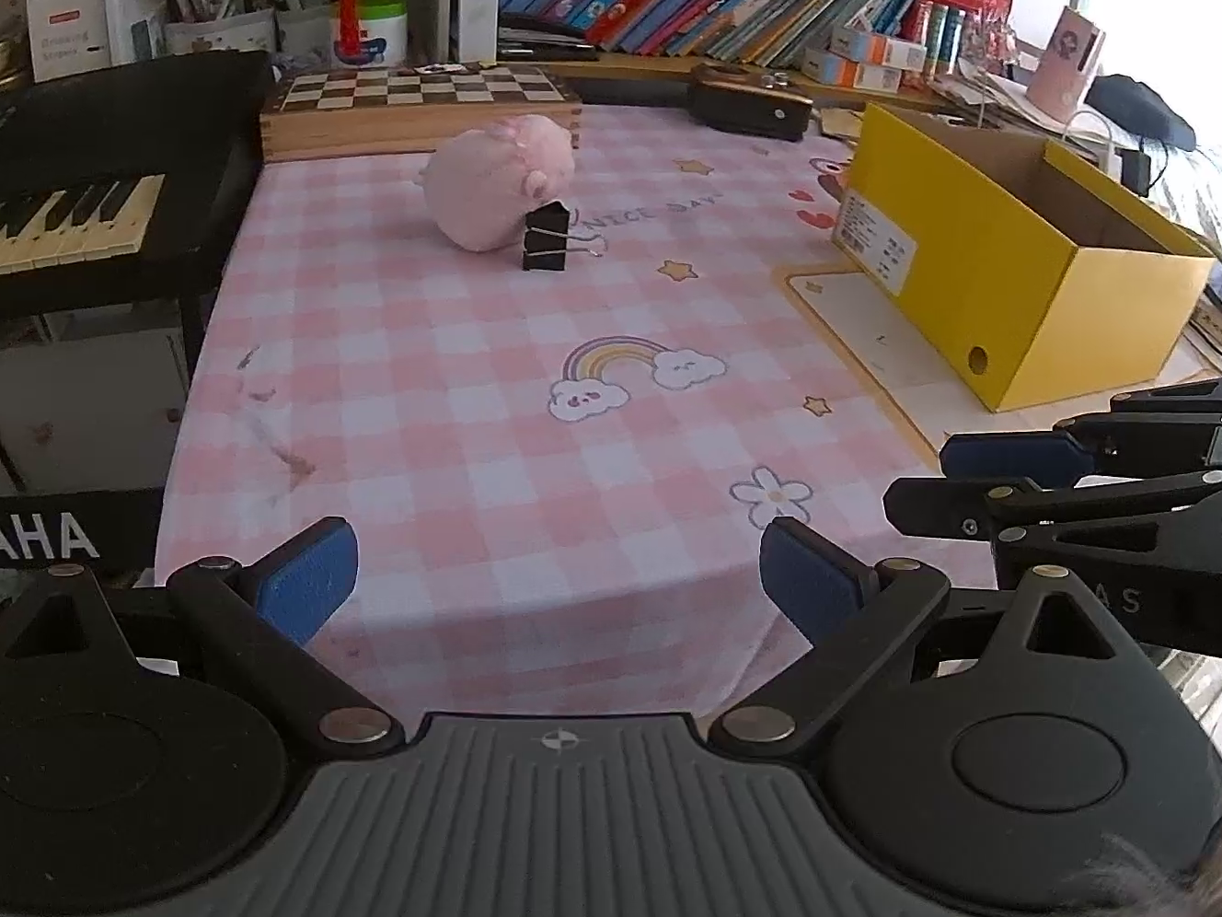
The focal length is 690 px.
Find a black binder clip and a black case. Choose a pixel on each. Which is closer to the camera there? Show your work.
Black binder clip: pixel (546, 237), depth ≈ 42.6 cm
Black case: pixel (752, 103), depth ≈ 68.6 cm
Depths: 42.6 < 68.6
Answer: black binder clip
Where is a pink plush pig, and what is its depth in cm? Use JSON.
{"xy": [501, 191], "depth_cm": 39.5}
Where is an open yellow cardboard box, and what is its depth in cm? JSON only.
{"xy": [1003, 246], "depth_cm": 33.9}
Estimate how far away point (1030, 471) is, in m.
0.176
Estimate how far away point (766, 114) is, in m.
0.692
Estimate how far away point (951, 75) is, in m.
0.851
